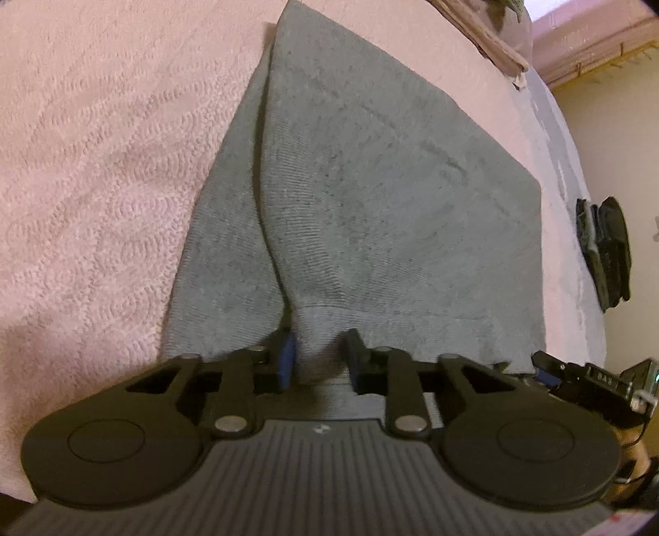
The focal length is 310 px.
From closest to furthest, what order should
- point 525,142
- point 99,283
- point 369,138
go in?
point 99,283 → point 369,138 → point 525,142

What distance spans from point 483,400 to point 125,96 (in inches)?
9.80

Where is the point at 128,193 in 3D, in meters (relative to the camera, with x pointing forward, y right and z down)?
(0.151, -0.121, -0.045)

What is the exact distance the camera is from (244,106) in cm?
18.5

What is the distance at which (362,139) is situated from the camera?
0.23 metres

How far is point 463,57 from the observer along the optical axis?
0.48 metres

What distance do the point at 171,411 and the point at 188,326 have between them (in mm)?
86

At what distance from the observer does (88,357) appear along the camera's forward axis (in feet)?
0.40

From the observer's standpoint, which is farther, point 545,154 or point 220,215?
point 545,154

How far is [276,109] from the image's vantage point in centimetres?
18.9

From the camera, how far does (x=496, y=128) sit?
0.46 m

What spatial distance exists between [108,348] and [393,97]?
306 millimetres

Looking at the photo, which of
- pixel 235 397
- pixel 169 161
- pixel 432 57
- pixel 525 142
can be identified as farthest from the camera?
pixel 525 142

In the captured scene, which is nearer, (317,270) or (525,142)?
(317,270)

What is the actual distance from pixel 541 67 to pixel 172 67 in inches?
85.76

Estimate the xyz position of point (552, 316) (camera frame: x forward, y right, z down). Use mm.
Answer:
(451, 410, 87)

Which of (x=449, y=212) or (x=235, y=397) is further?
(x=449, y=212)

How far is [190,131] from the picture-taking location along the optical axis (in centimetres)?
17.6

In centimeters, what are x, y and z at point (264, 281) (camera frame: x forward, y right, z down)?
(17.2, -3.7, 0.7)

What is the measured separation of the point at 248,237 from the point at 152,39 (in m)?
0.19

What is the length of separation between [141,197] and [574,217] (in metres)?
1.06

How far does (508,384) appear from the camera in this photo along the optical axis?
0.248 ft

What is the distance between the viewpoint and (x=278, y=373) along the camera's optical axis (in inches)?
3.86
